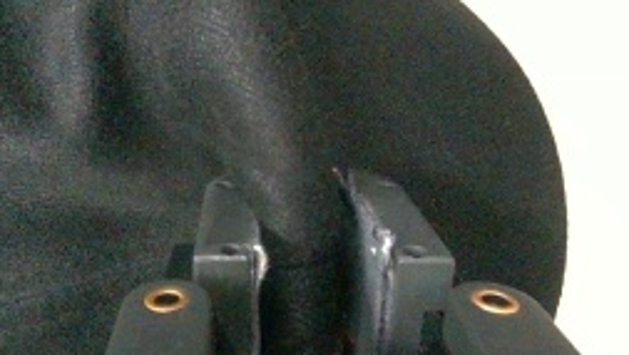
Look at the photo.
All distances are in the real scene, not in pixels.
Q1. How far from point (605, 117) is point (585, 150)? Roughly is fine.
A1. A straight line from point (585, 150) to point (605, 117) would be 1 inch long.

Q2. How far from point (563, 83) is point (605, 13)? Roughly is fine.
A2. A straight line from point (605, 13) to point (563, 83) would be 2 inches long.

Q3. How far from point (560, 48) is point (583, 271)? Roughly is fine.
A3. A straight line from point (583, 271) to point (560, 48) would be 6 inches long.

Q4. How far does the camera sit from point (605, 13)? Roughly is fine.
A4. Looking through the camera, point (605, 13) is about 15 inches away.

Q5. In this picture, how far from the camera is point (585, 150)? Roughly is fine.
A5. The image puts point (585, 150) at a depth of 14 inches.

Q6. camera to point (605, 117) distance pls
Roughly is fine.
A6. The range from the camera to point (605, 117) is 14 inches.

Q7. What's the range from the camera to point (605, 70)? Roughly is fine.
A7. Point (605, 70) has a depth from the camera of 14 inches.

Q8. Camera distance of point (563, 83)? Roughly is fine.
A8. Point (563, 83) lies at roughly 14 inches from the camera.

